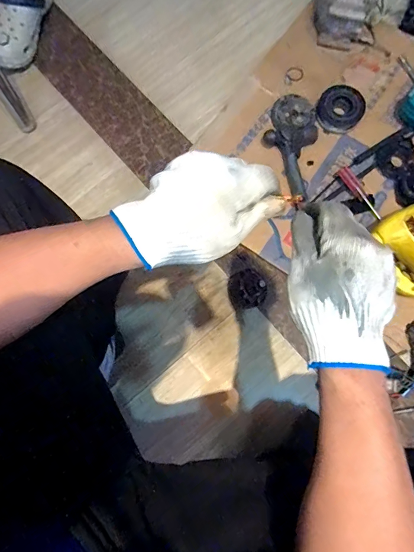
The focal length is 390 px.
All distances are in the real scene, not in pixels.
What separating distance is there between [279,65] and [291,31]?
11.5cm

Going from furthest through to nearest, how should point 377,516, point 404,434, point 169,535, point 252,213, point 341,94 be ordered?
point 341,94
point 404,434
point 169,535
point 252,213
point 377,516

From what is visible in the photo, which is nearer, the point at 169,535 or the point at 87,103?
the point at 169,535

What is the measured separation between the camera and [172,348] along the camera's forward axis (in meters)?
0.79

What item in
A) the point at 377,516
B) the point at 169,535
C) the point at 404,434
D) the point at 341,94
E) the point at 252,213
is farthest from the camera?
the point at 341,94

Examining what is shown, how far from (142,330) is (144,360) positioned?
0.205ft

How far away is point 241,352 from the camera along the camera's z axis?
0.79m

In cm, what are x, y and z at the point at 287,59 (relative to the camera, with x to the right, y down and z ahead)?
(19.9, -53.0, 98.1)

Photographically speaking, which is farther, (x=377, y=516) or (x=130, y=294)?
(x=130, y=294)

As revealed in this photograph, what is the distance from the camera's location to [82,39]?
0.99 m

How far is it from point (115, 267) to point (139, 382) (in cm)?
50.2

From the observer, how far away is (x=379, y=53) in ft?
3.22

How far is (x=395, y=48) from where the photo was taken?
3.233 feet

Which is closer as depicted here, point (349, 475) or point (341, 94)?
point (349, 475)

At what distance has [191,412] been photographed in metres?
0.76

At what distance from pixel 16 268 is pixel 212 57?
0.89 metres

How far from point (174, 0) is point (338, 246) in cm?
106.8

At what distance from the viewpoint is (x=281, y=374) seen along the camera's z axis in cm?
76.7

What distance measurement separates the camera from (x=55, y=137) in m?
0.93

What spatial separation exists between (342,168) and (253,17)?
0.49 metres

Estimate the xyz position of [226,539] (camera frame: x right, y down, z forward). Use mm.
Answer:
(19, 263, 366)

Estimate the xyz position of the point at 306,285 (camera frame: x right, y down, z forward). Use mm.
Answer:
(76, 9, 293)

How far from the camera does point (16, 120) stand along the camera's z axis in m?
0.93
